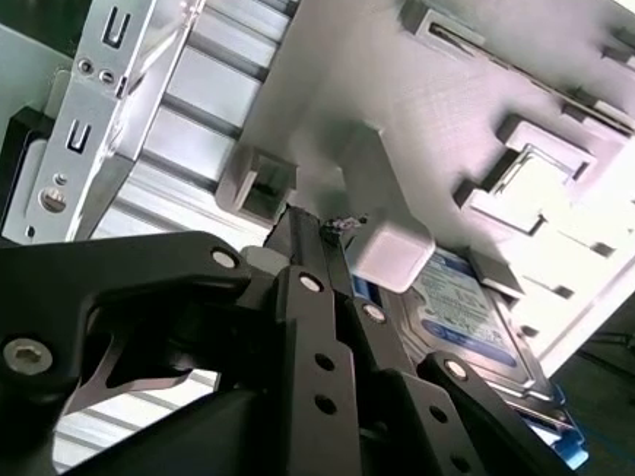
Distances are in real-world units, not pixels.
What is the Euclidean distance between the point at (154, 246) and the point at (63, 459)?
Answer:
0.480 m
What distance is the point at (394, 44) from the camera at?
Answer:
0.341 m
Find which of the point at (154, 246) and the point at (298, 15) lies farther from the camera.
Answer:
the point at (298, 15)
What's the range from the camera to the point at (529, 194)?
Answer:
0.375 m
